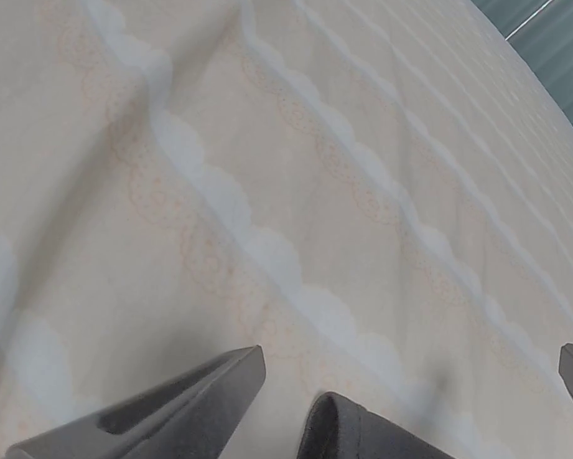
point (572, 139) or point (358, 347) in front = point (358, 347)
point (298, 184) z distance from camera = 14.0 centimetres
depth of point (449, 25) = 40.4 centimetres
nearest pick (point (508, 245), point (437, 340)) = point (437, 340)
